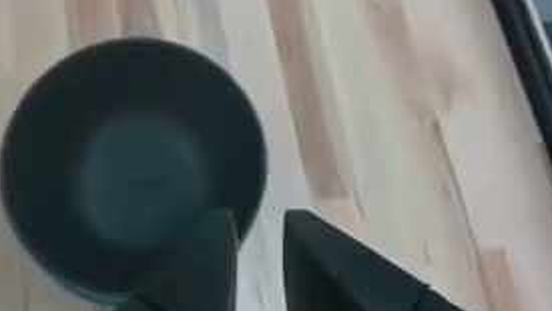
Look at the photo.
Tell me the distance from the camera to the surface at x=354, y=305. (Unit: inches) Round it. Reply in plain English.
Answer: The camera's distance to the surface at x=354, y=305 comes out to 3 inches.
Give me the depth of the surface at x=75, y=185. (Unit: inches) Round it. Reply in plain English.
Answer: Seen from the camera, the surface at x=75, y=185 lies at a depth of 16 inches.
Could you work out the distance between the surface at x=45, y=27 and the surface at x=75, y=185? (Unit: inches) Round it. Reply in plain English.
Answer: From the surface at x=45, y=27 to the surface at x=75, y=185 it is 7 inches.
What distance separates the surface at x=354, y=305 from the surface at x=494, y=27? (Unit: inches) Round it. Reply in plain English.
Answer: Measured point to point, the surface at x=354, y=305 and the surface at x=494, y=27 are 24 inches apart.
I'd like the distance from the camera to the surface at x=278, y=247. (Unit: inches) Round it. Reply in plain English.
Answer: In camera coordinates, the surface at x=278, y=247 has a depth of 20 inches.
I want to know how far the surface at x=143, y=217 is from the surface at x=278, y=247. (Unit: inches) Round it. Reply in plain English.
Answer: The distance of the surface at x=143, y=217 from the surface at x=278, y=247 is about 5 inches.
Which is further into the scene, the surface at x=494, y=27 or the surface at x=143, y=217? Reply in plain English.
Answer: Of the surface at x=494, y=27 and the surface at x=143, y=217, the one farther from the camera is the surface at x=494, y=27.
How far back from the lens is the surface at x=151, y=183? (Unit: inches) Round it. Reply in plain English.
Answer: The surface at x=151, y=183 has a depth from the camera of 16 inches.
